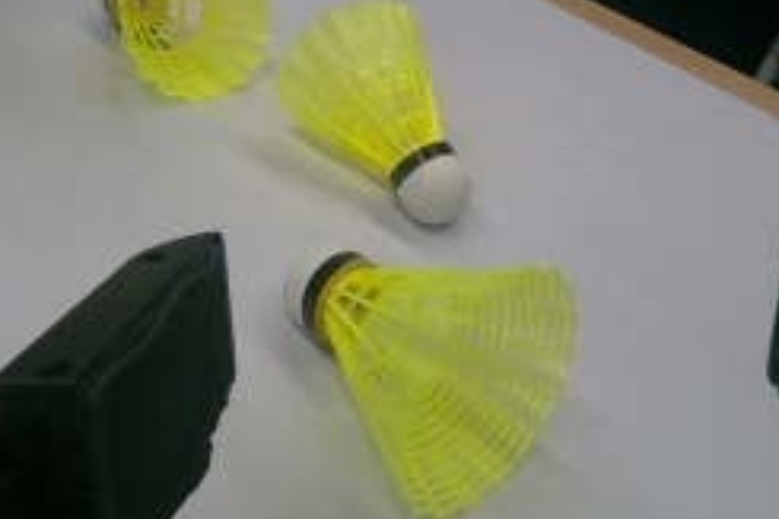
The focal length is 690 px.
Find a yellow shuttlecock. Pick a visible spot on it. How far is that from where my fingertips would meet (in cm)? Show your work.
Where the fingertips would meet: pixel (498, 263), depth ≈ 11.2 cm
Yellow shuttlecock: pixel (472, 412), depth ≈ 19.2 cm
Ahead = object depth - fingertip depth = 19.2 - 11.2 = 8.0 cm
Right of the fingertips ≈ -0.1 cm
Down from the fingertips ≈ 4.6 cm
Straight-line distance = √(ahead² + right² + down²) = √(8.0² + (-0.1)² + 4.6²) = 9.2 cm
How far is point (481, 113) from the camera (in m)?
0.332
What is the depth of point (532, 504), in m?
0.180
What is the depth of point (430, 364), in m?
0.145
